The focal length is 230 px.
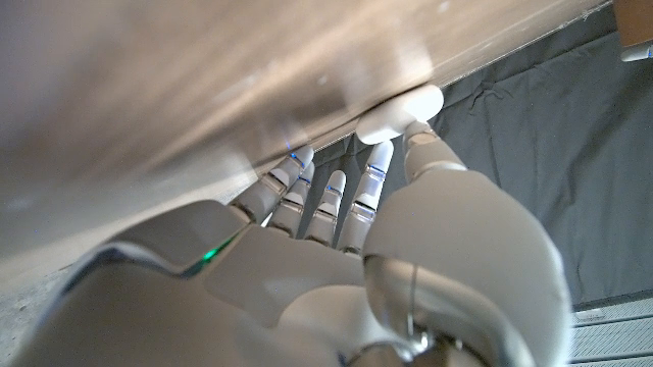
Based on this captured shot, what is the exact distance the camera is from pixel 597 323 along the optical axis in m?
0.767

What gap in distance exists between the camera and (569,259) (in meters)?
0.727

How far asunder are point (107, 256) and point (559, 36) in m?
0.930

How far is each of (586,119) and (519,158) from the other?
0.172m

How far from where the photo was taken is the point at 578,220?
68.5cm

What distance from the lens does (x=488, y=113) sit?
66.7 centimetres

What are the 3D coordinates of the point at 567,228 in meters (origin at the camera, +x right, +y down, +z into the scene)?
(0.729, 0.106, 0.696)

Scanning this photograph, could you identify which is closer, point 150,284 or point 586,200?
point 150,284

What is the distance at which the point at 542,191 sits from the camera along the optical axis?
0.685 m

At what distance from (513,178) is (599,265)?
383mm

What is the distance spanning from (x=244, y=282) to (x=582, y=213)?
994 mm

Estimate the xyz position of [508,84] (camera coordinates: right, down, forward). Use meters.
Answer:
(0.502, -0.280, 0.639)

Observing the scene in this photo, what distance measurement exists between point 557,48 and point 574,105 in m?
0.150

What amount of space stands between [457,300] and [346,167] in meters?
0.762

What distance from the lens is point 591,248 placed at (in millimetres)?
700

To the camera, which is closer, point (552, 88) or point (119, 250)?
point (119, 250)

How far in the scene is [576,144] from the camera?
640mm

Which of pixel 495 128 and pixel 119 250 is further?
pixel 495 128

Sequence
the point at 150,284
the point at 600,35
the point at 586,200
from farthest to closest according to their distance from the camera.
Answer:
the point at 586,200 > the point at 600,35 > the point at 150,284

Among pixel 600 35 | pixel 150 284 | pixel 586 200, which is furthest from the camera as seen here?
pixel 586 200

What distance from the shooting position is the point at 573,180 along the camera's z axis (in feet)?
2.168

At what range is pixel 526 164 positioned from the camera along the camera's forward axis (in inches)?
26.68

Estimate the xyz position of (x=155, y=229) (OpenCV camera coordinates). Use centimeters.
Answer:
(-4.8, 1.0, 6.2)
